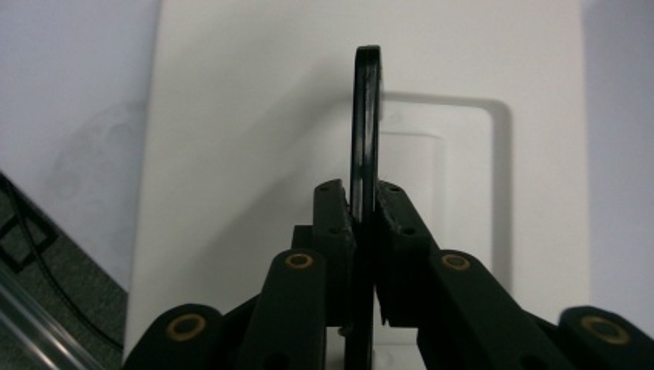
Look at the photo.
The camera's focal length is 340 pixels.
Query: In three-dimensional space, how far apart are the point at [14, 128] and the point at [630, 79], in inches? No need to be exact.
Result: around 11 in
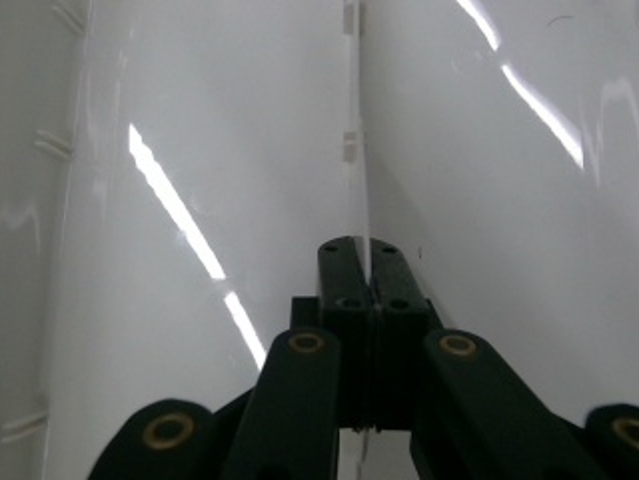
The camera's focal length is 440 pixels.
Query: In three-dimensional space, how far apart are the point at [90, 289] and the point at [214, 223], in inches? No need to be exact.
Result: around 2 in
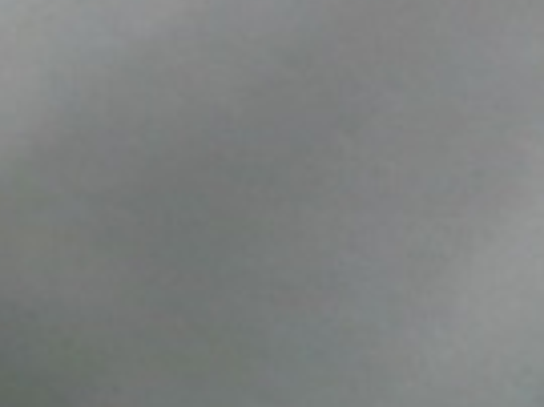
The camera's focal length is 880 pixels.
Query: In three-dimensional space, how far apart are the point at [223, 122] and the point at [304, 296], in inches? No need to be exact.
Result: around 1 in
